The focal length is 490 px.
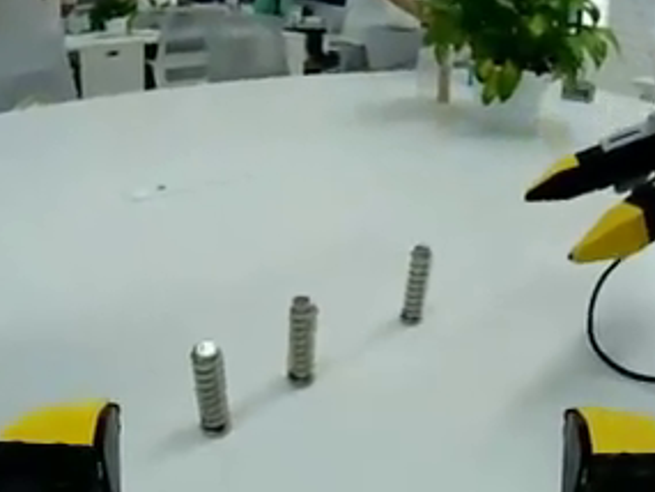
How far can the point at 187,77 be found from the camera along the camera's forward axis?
2.76 metres

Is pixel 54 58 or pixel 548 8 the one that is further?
pixel 54 58

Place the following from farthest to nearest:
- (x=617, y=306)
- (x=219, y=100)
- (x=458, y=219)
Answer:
(x=219, y=100) → (x=458, y=219) → (x=617, y=306)

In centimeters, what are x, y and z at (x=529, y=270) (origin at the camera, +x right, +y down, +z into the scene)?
(18.3, 2.5, 41.6)

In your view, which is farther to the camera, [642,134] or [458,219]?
[458,219]

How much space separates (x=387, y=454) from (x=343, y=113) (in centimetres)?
77.7

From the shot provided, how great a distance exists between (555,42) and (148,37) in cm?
265.3

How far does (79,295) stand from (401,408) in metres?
0.25

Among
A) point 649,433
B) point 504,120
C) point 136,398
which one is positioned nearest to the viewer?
point 649,433

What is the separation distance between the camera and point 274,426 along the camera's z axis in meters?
0.26

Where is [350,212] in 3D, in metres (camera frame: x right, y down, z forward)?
(0.024, -0.035, 0.510)

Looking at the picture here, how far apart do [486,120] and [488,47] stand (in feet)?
0.53

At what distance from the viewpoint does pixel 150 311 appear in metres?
0.34

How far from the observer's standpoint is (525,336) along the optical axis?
0.33 meters

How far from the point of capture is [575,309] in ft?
1.18

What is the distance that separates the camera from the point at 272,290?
14.70 inches

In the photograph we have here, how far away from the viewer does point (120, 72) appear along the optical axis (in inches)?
101.36

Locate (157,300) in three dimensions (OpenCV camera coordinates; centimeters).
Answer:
(-12.8, 4.3, 35.1)

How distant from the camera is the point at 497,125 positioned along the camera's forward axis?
2.852 ft

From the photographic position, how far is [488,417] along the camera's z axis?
0.26m

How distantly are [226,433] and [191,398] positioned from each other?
0.110ft

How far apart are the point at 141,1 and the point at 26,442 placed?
4.16 meters

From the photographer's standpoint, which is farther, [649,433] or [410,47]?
[410,47]
